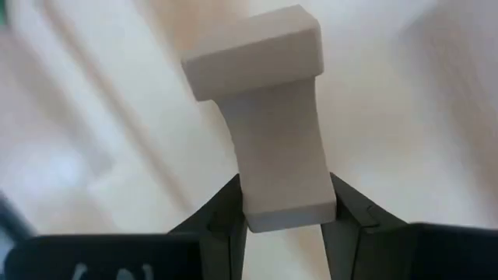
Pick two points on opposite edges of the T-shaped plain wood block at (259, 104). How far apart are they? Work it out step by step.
Physical size ≈ 7.3 cm
Endpoints: (247, 19), (278, 230)
Size in the image = √((278 − 247)² + (230 − 19)²) = 213 px
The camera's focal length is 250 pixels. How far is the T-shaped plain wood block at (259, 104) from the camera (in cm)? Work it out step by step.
Depth = focal length × physical size ÷ size in the image = 250 × 7.3 ÷ 213 = 8.6 cm
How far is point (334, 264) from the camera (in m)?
0.08
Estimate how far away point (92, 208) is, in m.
0.15
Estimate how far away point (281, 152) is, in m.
0.08
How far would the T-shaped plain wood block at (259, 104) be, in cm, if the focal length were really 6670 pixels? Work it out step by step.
Depth = focal length × physical size ÷ size in the image = 6670 × 7.3 ÷ 213 = 228.6 cm
